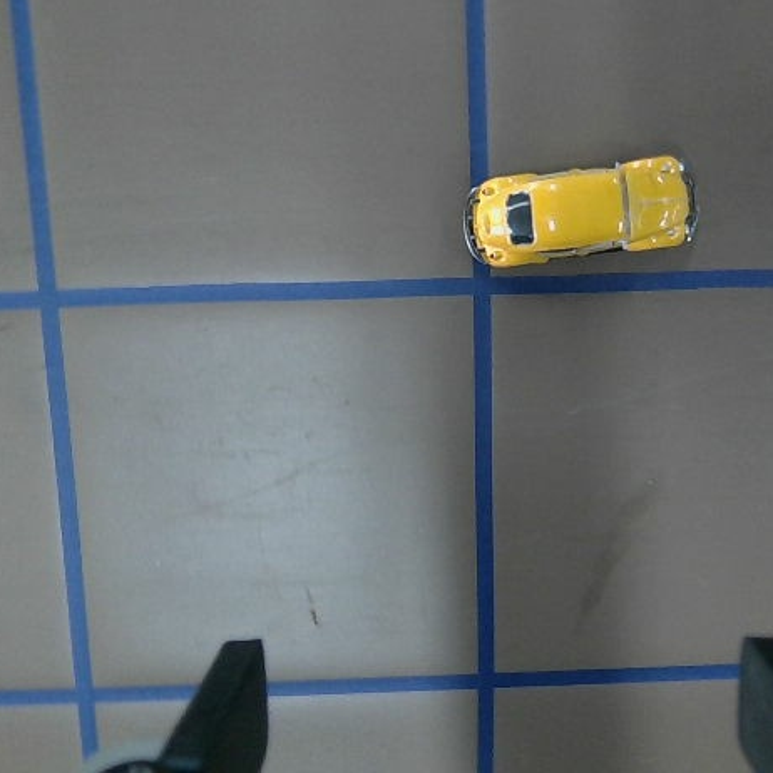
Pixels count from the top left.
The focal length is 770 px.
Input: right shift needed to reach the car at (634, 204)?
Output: Yes.
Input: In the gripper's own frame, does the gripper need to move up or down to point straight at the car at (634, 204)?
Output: Up.
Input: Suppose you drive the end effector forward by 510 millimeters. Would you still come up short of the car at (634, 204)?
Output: No.
